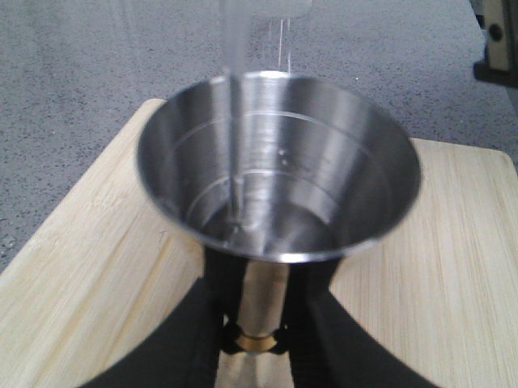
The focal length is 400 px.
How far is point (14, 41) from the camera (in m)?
0.426
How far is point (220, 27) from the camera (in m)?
0.477
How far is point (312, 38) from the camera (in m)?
0.463
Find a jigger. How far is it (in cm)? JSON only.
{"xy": [279, 166], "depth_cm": 9.4}
